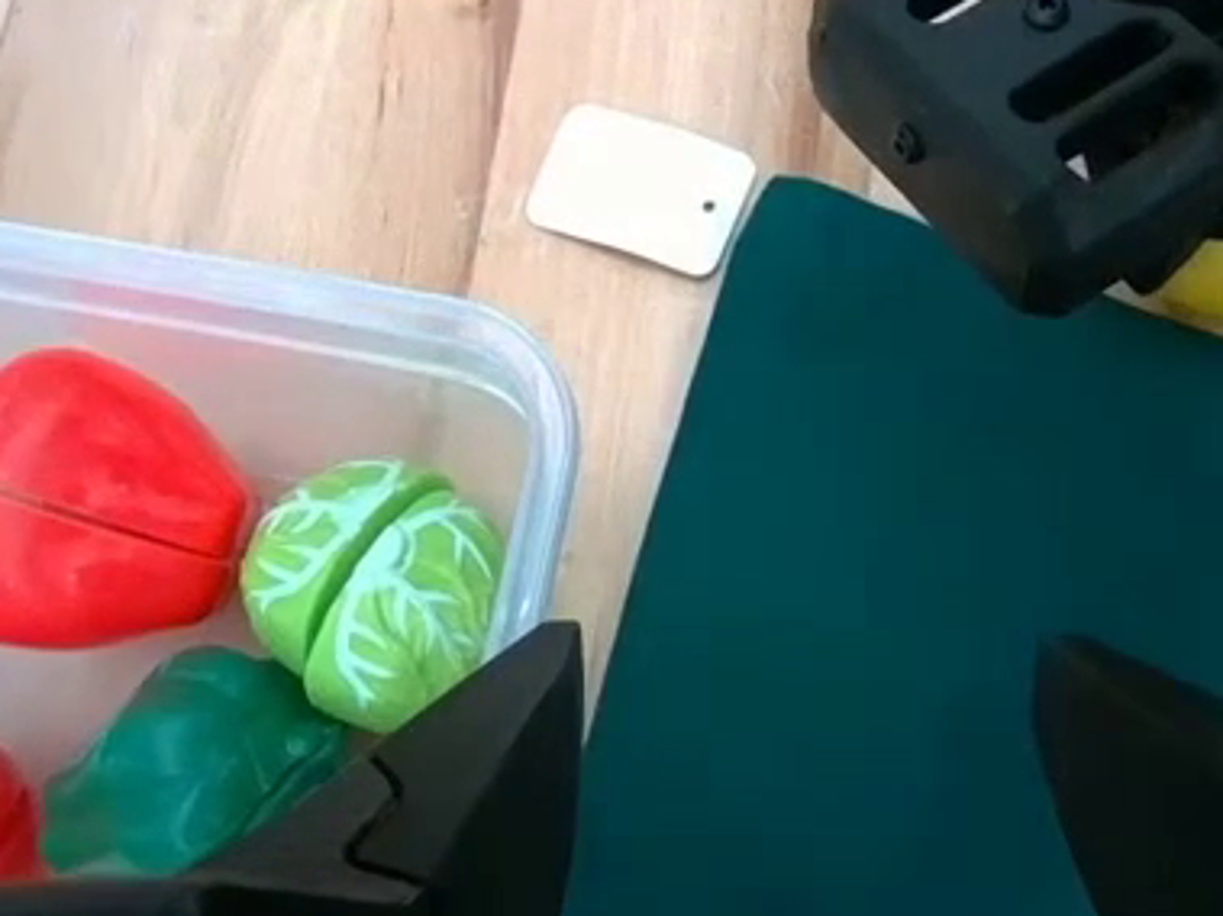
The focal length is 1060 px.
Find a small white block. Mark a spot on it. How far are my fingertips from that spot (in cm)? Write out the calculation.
Where the fingertips would meet: pixel (803, 678), depth ≈ 10.9 cm
Small white block: pixel (640, 191), depth ≈ 25.7 cm
Ahead = object depth - fingertip depth = 25.7 - 10.9 = 14.8 cm
Right of the fingertips ≈ -2.5 cm
Down from the fingertips ≈ -9.3 cm
Total distance = sqrt(ahead^2 + right^2 + down^2) = sqrt(14.8^2 + (-2.5)^2 + (-9.3)^2) = 17.7 cm
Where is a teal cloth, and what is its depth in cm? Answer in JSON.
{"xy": [972, 482], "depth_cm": 23.2}
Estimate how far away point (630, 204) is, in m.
0.26
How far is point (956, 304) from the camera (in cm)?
24.3
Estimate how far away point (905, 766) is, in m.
0.22
